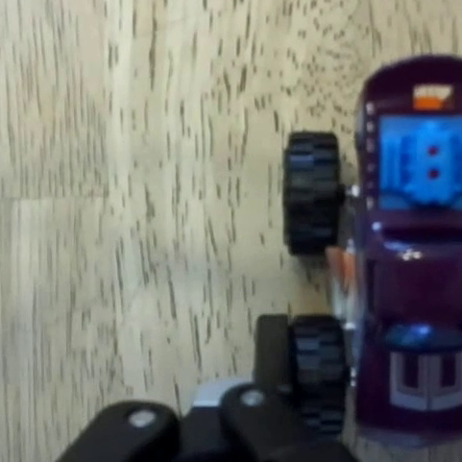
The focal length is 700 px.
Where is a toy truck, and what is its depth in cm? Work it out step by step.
Position in the image: (413, 231)
Edges: (409, 59), (409, 445)
Apparent size = 445 - 59 = 386 px
Physical size ≈ 6.9 cm
Depth = focal length · physical size / apparent size = 700 · 6.9 / 386 = 12.5 cm
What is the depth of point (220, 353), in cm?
17.0
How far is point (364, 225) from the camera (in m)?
0.125
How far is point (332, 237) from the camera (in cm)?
14.9
